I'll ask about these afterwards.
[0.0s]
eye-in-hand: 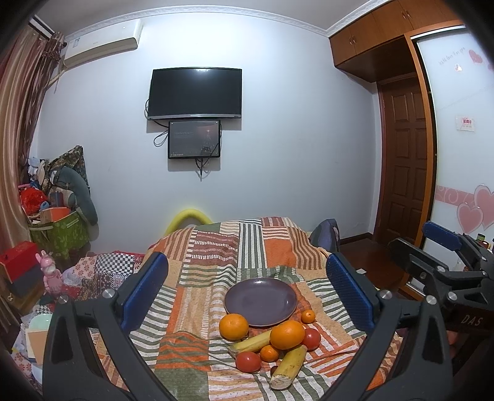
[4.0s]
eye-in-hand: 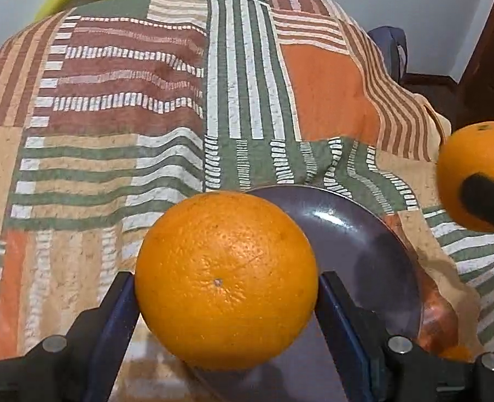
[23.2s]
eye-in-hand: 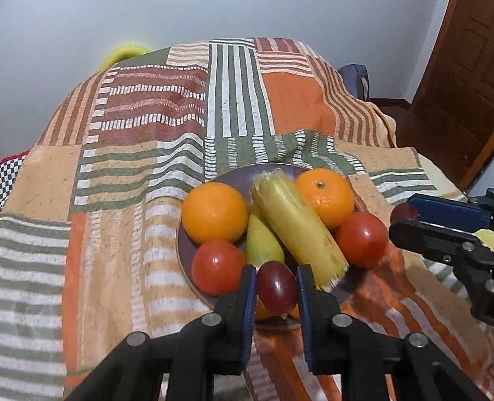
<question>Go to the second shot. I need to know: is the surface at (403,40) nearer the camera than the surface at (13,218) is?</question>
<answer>nope</answer>
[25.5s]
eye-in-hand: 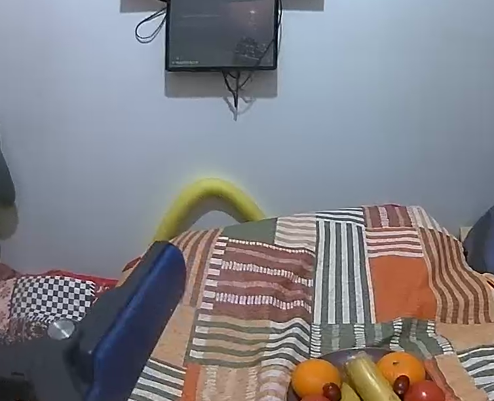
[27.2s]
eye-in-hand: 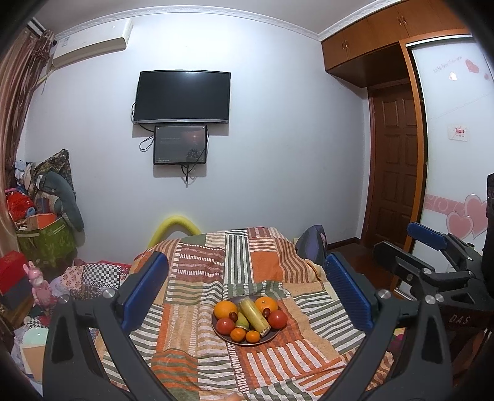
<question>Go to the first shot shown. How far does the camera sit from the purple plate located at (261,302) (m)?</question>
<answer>0.5 m</answer>
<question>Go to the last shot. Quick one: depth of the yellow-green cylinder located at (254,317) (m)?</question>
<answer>0.4 m</answer>
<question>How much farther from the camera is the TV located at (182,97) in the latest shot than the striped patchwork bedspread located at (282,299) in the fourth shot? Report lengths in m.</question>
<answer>0.5 m</answer>
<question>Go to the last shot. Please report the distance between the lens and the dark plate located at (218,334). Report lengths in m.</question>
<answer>0.4 m</answer>
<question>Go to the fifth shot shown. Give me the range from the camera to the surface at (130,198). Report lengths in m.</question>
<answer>1.3 m</answer>
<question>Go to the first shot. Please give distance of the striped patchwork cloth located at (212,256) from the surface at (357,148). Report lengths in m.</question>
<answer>1.9 m</answer>
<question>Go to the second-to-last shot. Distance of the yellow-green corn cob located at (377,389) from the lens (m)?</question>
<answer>0.4 m</answer>
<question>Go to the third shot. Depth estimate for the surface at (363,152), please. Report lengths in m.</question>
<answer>0.3 m</answer>
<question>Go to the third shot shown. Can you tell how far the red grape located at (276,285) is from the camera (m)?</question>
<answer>0.1 m</answer>
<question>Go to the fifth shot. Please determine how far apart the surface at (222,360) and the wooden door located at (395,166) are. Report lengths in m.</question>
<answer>2.2 m</answer>
